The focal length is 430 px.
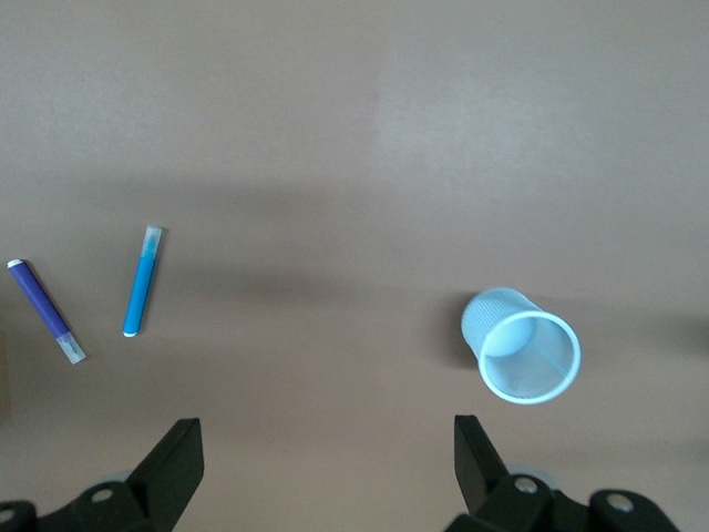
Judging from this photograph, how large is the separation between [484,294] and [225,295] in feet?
0.941

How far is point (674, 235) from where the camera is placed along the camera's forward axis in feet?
1.475

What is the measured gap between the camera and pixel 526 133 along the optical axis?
0.431m

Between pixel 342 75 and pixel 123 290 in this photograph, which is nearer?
pixel 342 75

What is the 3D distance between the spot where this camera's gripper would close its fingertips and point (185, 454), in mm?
52

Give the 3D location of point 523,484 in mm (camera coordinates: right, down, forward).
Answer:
(40, 53, 103)

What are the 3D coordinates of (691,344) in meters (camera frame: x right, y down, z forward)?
(0.376, 0.086, 0.477)

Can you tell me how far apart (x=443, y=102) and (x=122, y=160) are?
0.339m

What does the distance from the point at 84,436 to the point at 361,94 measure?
0.526 m

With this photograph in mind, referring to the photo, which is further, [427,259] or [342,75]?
[427,259]

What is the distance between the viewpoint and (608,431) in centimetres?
50.6

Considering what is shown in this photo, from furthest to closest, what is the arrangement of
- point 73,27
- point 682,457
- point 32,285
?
1. point 682,457
2. point 32,285
3. point 73,27

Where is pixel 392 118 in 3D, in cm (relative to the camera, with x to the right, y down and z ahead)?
(3.6, -15.1, 43.1)

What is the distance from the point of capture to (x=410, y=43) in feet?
1.360

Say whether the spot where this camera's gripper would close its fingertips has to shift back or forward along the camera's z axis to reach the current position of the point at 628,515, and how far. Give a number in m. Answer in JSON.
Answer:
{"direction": "back", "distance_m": 0.073}

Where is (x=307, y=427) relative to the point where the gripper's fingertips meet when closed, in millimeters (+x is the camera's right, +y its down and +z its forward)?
(-49, 133, 353)

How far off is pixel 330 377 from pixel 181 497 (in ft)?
1.228

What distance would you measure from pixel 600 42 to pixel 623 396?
38.4cm

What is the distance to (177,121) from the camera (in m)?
0.439

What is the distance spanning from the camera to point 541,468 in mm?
521

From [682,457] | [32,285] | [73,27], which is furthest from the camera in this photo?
[682,457]

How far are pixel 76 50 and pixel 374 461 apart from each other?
1.827 ft

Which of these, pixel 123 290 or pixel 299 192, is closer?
pixel 299 192

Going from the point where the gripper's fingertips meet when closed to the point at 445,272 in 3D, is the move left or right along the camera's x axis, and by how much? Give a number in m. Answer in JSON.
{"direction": "right", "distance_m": 0.107}

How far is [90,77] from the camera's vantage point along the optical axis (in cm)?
43.1

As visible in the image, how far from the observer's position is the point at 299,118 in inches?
17.10

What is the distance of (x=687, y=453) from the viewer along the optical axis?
0.509 metres
